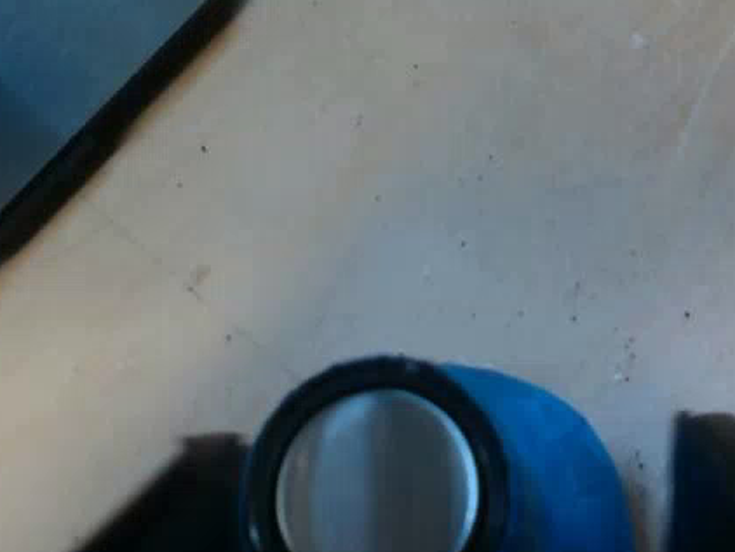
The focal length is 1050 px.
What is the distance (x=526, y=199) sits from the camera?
17.3 cm

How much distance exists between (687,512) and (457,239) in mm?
73

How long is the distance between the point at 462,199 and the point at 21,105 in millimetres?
69

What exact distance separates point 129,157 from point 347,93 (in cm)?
4.0

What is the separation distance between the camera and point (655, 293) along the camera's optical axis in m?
0.16

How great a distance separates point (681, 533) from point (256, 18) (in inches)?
4.80

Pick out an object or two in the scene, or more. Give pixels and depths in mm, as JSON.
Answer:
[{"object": "tamper", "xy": [385, 502], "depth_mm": 92}]

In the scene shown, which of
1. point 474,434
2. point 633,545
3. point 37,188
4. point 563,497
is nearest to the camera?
point 474,434

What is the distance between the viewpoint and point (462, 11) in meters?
0.19

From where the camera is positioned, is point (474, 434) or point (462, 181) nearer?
point (474, 434)

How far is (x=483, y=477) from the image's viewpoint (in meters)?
0.09

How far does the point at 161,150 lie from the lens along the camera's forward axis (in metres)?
0.19

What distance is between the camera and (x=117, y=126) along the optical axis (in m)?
0.19

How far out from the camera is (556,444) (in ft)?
0.43

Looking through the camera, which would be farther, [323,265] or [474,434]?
[323,265]

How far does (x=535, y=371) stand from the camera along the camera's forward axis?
0.16 metres

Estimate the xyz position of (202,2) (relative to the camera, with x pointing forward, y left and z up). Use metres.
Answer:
(0.174, 0.027, 0.044)

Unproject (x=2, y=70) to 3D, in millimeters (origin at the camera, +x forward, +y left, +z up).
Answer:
(156, 52, 29)
